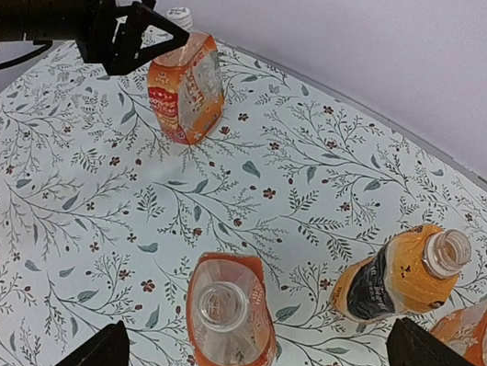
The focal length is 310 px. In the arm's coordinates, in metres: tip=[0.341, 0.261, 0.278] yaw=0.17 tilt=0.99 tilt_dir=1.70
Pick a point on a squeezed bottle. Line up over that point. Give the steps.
Squeezed bottle: at (231, 333)
Going straight down, the gripper lands at: (247, 348)
Gap right in the picture: about -0.010 m
Gap up in the picture: about 0.010 m
Picture right, in the arm's axes = (cos(yaw), sin(yaw)) = (cos(0.17), sin(0.17)) = (0.986, 0.169)
Picture up, in the arm's axes = (-sin(yaw), cos(yaw)) = (-0.169, 0.986)
Move = gap right * picture right + gap up * picture up = -0.010 * (0.986, 0.169) + 0.010 * (-0.169, 0.986) = (-0.012, 0.008) m
Target = tip + move = (0.341, 0.261) + (-0.012, 0.008) = (0.329, 0.269) m
Distance to move = sqrt((-0.012)^2 + 0.008^2) = 0.014 m
Lined up to begin with (within 0.02 m)? 0.014 < 0.02, so yes
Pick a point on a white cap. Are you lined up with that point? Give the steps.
White cap: at (180, 16)
Going straight down, the gripper lands at: (247, 348)
Gap right in the picture: about -0.077 m
Gap up in the picture: about 0.320 m
Picture right, in the arm's axes = (cos(yaw), sin(yaw)) = (cos(0.17), sin(0.17)) = (0.986, 0.169)
Picture up, in the arm's axes = (-sin(yaw), cos(yaw)) = (-0.169, 0.986)
Move = gap right * picture right + gap up * picture up = -0.077 * (0.986, 0.169) + 0.320 * (-0.169, 0.986) = (-0.130, 0.303) m
Target = tip + move = (0.341, 0.261) + (-0.130, 0.303) = (0.211, 0.564) m
Distance to move = sqrt((-0.130)^2 + 0.303^2) = 0.330 m
Lined up (within 0.02 m)? 0.330 >= 0.02, so no
